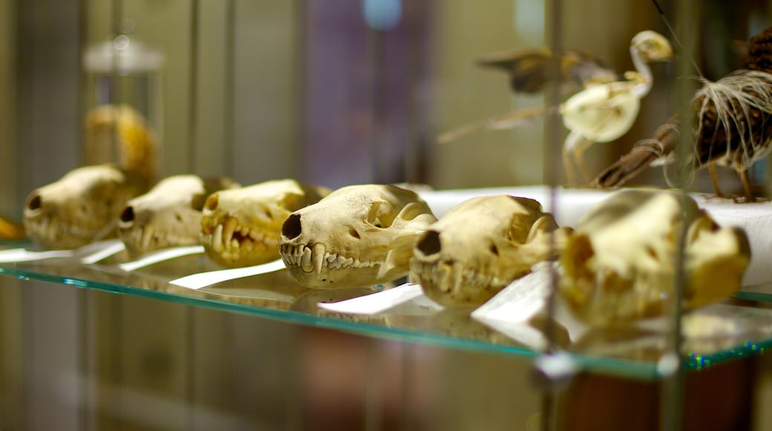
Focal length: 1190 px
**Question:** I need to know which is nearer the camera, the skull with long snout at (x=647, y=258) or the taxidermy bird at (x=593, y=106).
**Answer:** the skull with long snout

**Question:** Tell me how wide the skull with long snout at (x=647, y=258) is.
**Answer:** 7.3 cm

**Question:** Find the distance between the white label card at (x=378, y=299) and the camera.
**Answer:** 80.4 cm

